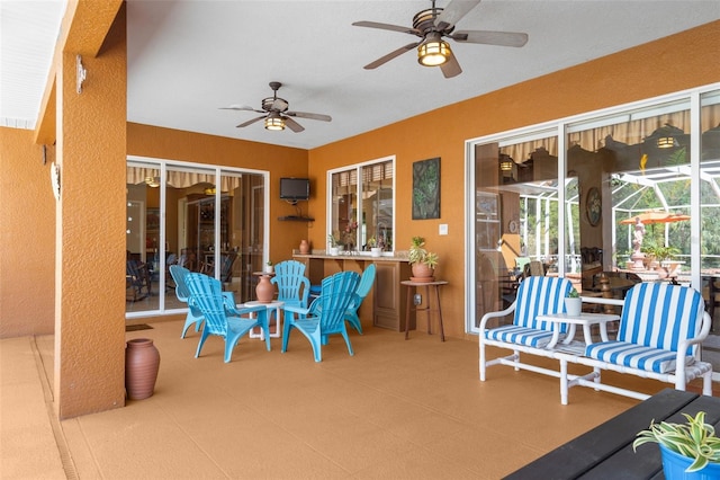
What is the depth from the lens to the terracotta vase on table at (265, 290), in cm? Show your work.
Opposite edges: (265, 273), (265, 303)
Actual span across the view ≈ 33.1 cm
Span in the image = 303 - 273 = 30 px
Focal length ≈ 460 px
Distance from the camera = focal length · actual span / span in the image = 460 · 33.1 / 30 = 507.5 cm
